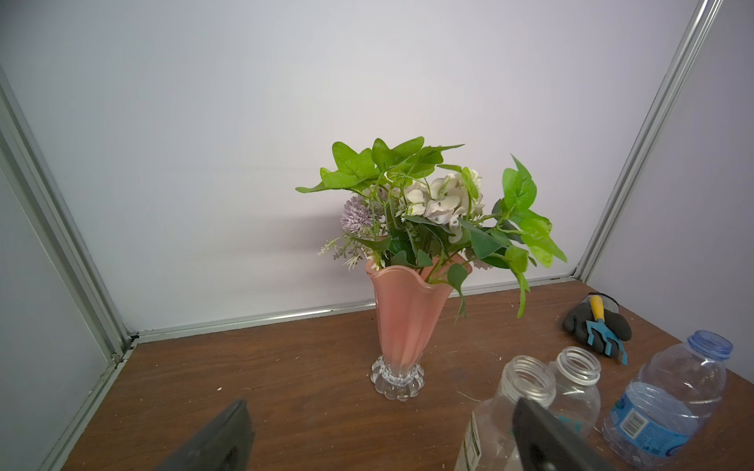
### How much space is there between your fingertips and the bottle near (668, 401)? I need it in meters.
0.420 meters in a straight line.

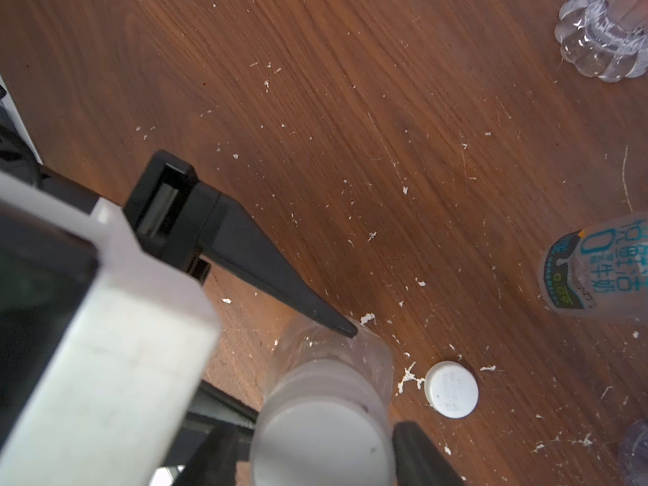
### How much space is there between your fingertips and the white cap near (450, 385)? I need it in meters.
0.227 meters in a straight line.

